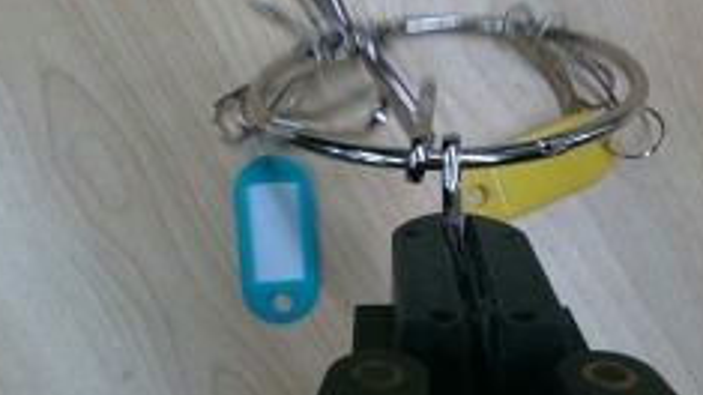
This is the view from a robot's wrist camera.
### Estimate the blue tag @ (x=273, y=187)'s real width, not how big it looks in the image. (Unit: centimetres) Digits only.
2.0

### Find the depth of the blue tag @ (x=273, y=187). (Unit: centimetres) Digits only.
17.7

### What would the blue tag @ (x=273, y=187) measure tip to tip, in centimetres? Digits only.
4.6

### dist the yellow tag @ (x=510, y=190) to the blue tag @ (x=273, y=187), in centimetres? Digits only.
6.5

